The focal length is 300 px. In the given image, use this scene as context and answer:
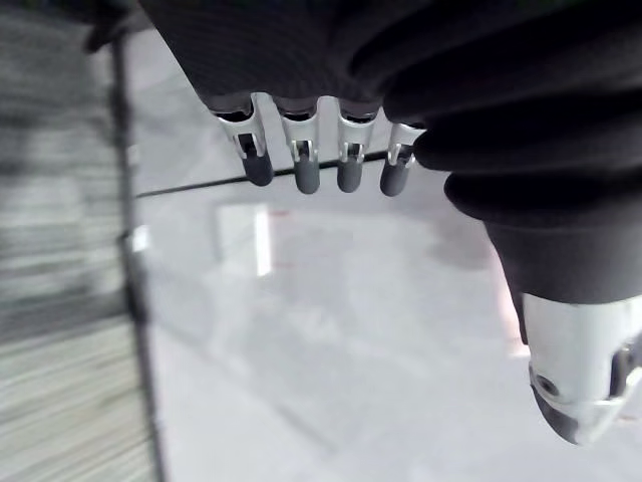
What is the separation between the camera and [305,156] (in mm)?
154

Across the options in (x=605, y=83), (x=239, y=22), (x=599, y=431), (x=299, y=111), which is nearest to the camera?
(x=605, y=83)

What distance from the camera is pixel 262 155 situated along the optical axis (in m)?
0.14

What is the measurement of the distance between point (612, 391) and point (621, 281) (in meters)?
0.04

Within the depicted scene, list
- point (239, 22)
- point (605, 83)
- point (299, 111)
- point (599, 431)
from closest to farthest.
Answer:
1. point (605, 83)
2. point (239, 22)
3. point (599, 431)
4. point (299, 111)

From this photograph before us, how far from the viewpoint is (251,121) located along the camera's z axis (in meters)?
0.13

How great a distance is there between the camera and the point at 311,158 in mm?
156

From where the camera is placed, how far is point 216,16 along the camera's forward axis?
6.2cm

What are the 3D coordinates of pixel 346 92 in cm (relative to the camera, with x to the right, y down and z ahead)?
(0.4, -3.9, 7.6)

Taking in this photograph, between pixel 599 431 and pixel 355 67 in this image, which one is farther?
pixel 599 431

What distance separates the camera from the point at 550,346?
7.7cm

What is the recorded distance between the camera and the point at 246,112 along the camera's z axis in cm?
12.3

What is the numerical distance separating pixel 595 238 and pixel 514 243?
0.047 ft

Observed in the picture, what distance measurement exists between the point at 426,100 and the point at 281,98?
0.06 meters

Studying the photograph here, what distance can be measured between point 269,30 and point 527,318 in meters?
0.09

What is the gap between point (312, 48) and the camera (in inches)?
2.52

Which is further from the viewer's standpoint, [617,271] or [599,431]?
[599,431]

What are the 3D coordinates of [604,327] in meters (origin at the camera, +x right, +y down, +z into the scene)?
(0.060, 0.017, 0.065)

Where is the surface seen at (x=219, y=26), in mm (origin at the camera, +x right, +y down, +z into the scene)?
(-23, -47, 64)

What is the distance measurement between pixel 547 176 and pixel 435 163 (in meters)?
0.02

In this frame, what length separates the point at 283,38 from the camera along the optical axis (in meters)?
0.06

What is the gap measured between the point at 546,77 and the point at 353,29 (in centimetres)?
3.4

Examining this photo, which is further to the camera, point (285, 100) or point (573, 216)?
point (285, 100)
